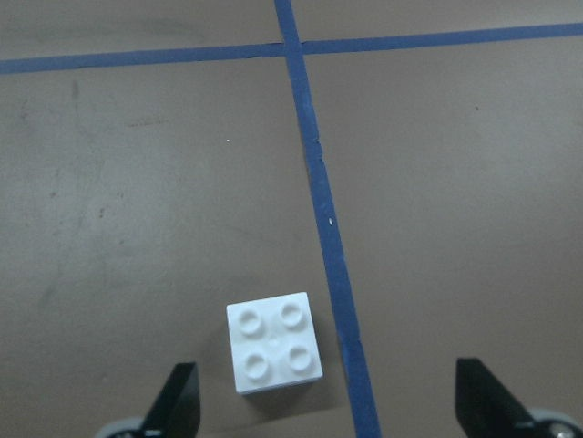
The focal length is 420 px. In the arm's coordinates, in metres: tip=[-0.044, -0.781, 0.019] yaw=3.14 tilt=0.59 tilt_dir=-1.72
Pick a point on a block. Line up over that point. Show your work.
Block: pixel (274, 347)
Where the gripper would land: (324, 371)
Gap right in the image ≈ -0.019 m
Gap up in the image ≈ 0.008 m
Image right, in the arm's axes = (cos(yaw), sin(yaw)) = (cos(3.14), sin(3.14)) = (-1.000, 0.002)
Image up, in the arm's axes = (-sin(yaw), cos(yaw)) = (-0.002, -1.000)
Move = gap right × image right + gap up × image up = -0.019 × (-1.000, 0.002) + 0.008 × (-0.002, -1.000) = (0.019, -0.008) m
Target = tip + move = (-0.044, -0.781) + (0.019, -0.008) = (-0.025, -0.789) m
Distance to move = √(0.019² + (-0.008)²) = 0.021 m
Lined up before the move (within 0.02 m)? 0.021 ≥ 0.02, so no
